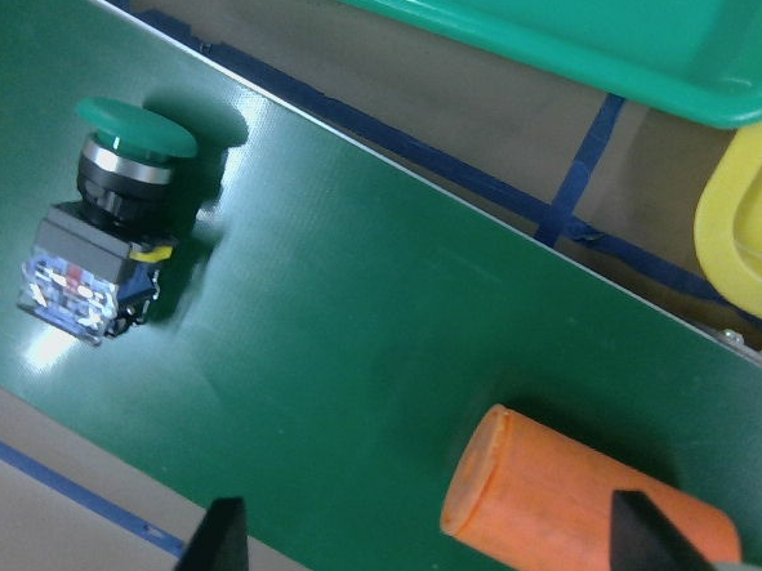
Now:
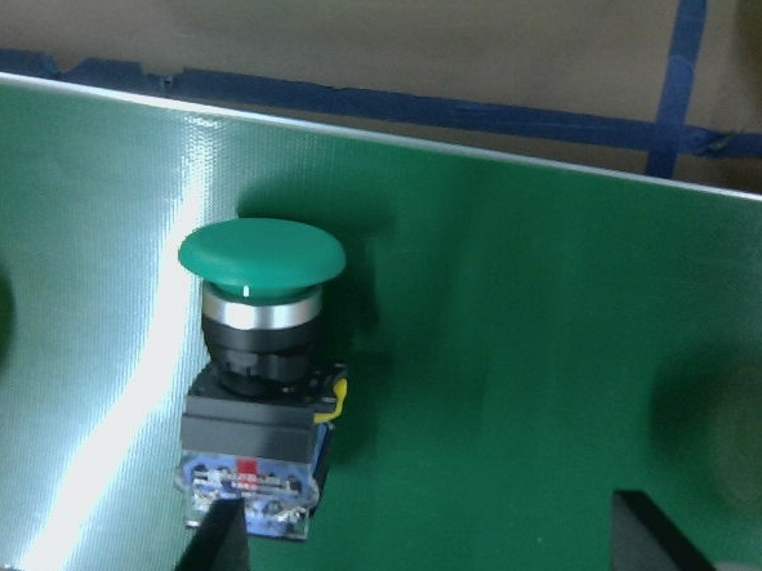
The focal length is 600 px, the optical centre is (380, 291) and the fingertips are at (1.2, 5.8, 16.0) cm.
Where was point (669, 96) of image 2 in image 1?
[566, 189]
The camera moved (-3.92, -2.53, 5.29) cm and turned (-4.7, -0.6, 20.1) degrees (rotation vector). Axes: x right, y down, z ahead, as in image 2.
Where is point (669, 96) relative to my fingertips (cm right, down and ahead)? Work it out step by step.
In image 1: (566, 189)
Lens distortion: small
With the camera's turn undone = (566, 189) rotated by (4.7, 0.6, -20.1) degrees = (521, 77)
Shift in x = 521 - 669 = -148 px
Pixels from centre = 521 - 380 = 141 px
Depth = (focal length * move right - pixels from centre * move ahead) / shift = (600 * (-3.92) - 141 * 5.29) / (-148) = (-2352 - 745.89) / (-148) = -3097.89 / (-148) = 20.9 cm
Right of the camera = (x - centre x) * depth / focal length = (669 - 380) * 20.9 / 600 = 10.1 cm
Down from the camera = (y - centre y) * depth / focal length = (96 - 291) * 20.9 / 600 = -6.8 cm
From the fingertips = (right, down, depth) - fingertips = (10.1, -6.8, 20.9) - (1.2, 5.8, 16.0) = (8.9, -12.6, 4.9) cm
Would closing now pinch that exact spot? no
